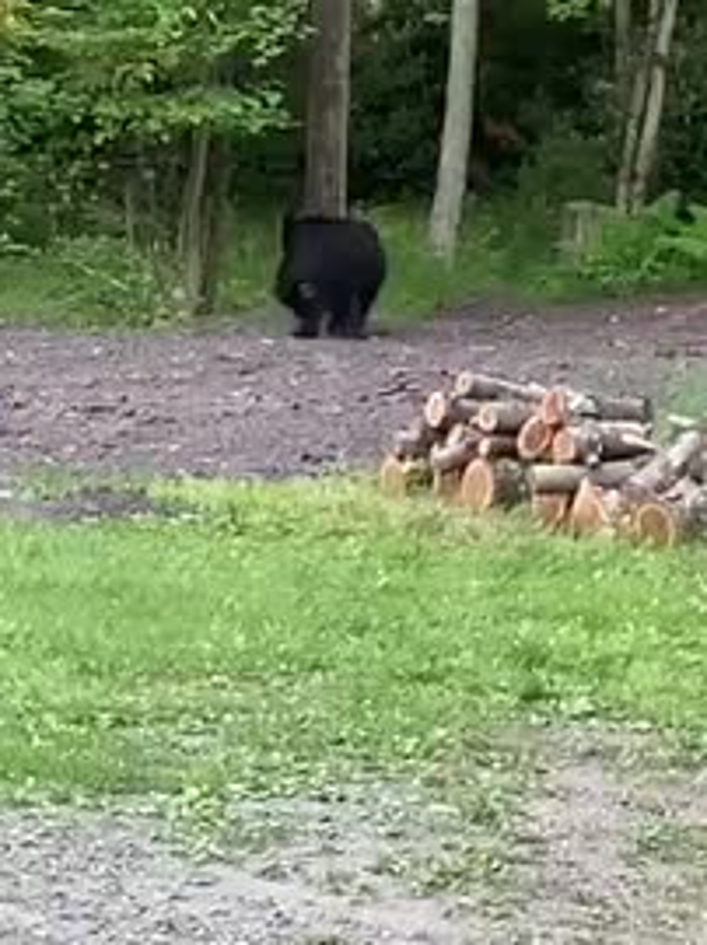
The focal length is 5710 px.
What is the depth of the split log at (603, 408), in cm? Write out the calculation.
Opposite edges: (538, 402), (653, 414)
True span ≈ 35.9 cm
Apparent span = sqrt((653 - 538)^2 + (414 - 402)^2) = 116 px
Distance = focal length * true span / apparent span = 5710 * 35.9 / 116 = 1767.1 cm
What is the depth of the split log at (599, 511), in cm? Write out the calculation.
Opposite edges: (586, 479), (586, 536)
True span ≈ 17.1 cm
Apparent span = 536 - 479 = 57 px
Distance = focal length * true span / apparent span = 5710 * 17.1 / 57 = 1713.0 cm
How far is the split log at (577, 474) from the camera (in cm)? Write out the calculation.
Opposite edges: (525, 474), (639, 470)
True span ≈ 34.5 cm
Apparent span = sqrt((639 - 525)^2 + (474 - 470)^2) = 114 px
Distance = focal length * true span / apparent span = 5710 * 34.5 / 114 = 1728.0 cm
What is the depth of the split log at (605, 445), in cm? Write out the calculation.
Opposite edges: (553, 440), (656, 448)
True span ≈ 31.5 cm
Apparent span = sqrt((656 - 553)^2 + (448 - 440)^2) = 103 px
Distance = focal length * true span / apparent span = 5710 * 31.5 / 103 = 1746.3 cm
